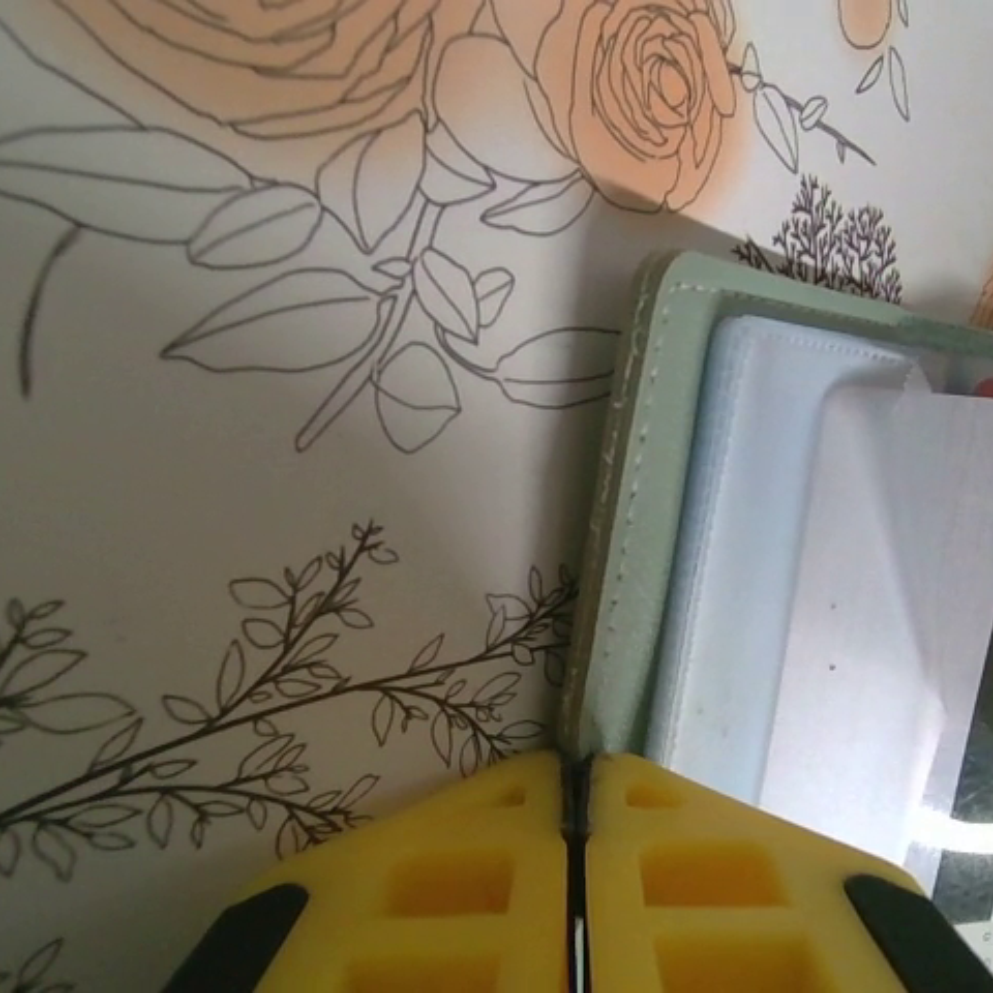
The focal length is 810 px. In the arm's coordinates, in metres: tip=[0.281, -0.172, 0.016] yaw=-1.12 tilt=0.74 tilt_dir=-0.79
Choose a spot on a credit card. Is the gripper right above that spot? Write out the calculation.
Credit card: at (905, 578)
Spot straight below the gripper: (557, 781)
Error right in the image ≈ 0.049 m
Error up in the image ≈ 0.018 m
Image right, in the arm's axes = (cos(yaw), sin(yaw)) = (cos(-1.12), sin(-1.12)) = (0.436, -0.900)
Image up, in the arm's axes = (-sin(yaw), cos(yaw)) = (0.900, 0.436)
Move = error right × image right + error up × image up = 0.049 × (0.436, -0.900) + 0.018 × (0.900, 0.436) = (0.038, -0.036) m
New position = tip + move = (0.281, -0.172) + (0.038, -0.036) = (0.319, -0.208) m
Length of the move = √(0.038² + (-0.036)²) = 0.052 m
Lined up (within 0.02 m)? 0.052 ≥ 0.02, so no
